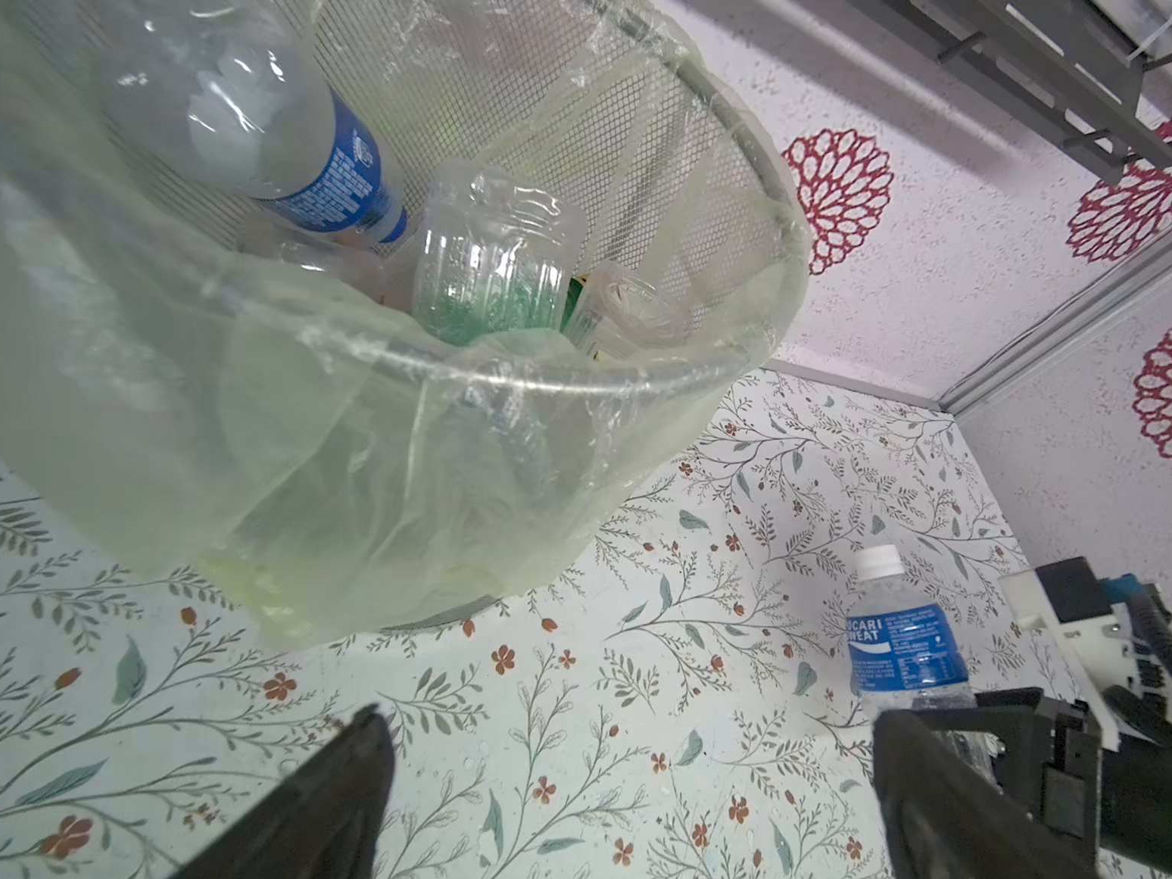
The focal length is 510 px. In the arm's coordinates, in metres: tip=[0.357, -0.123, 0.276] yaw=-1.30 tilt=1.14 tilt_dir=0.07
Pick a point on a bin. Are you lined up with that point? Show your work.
Bin: at (506, 386)
Where the gripper would land if lowered vertically: (457, 809)
Error right in the picture ~ -0.039 m (measured in the arm's xy plane; from this camera angle, the point appears right of the landing spot)
Error up in the picture ~ 0.063 m
Picture right, in the arm's axes = (cos(yaw), sin(yaw)) = (cos(-1.30), sin(-1.30)) = (0.267, -0.964)
Picture up, in the arm's axes = (-sin(yaw), cos(yaw)) = (0.964, 0.267)
Move = error right * picture right + error up * picture up = -0.039 * (0.267, -0.964) + 0.063 * (0.964, 0.267) = (0.050, 0.054) m
Goal = tip + move = (0.357, -0.123) + (0.050, 0.054) = (0.407, -0.069) m
Distance to move = sqrt(0.050**2 + 0.054**2) = 0.074 m
Lined up (within 0.02 m)? 0.074 >= 0.02, so no
